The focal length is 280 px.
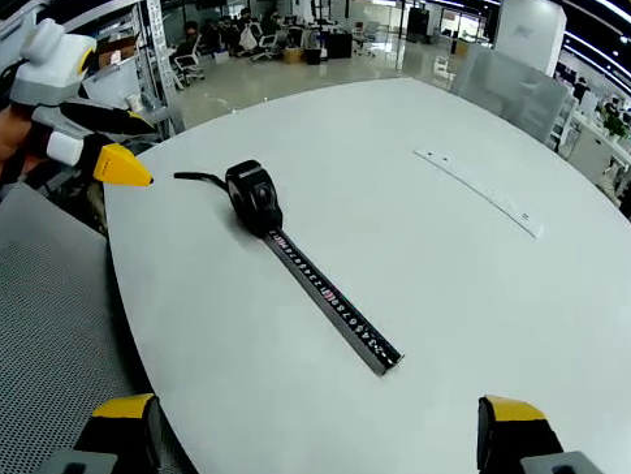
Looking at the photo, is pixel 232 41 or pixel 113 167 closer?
pixel 113 167

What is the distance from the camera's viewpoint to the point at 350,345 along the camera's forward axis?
0.258 m

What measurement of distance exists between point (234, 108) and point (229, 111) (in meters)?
0.069

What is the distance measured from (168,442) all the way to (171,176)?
17.75 inches

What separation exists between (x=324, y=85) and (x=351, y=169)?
3.215 m

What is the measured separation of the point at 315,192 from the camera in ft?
1.387

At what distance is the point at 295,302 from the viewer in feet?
0.962

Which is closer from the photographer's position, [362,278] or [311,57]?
[362,278]

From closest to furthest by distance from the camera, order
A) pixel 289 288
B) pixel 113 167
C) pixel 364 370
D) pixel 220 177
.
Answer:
pixel 113 167
pixel 364 370
pixel 289 288
pixel 220 177

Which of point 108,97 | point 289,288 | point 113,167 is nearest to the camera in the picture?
point 113,167

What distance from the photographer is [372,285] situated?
30.7cm

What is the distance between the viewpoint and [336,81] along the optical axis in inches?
128.84

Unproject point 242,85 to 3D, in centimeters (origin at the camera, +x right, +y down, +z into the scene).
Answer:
(-98.5, -214.2, 334.9)

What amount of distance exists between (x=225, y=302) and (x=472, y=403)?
11.45 inches

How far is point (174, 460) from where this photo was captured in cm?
17.2

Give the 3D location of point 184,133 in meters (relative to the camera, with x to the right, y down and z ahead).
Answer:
(-0.328, -0.272, 0.612)

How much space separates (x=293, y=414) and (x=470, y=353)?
0.645ft

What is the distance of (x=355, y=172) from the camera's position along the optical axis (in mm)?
459

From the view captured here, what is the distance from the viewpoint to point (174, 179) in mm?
468

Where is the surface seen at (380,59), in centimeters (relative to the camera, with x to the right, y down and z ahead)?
(124.7, -348.6, 446.0)

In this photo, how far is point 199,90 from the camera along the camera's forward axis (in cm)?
341.4

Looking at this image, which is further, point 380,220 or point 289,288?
point 380,220

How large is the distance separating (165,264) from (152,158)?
349 mm
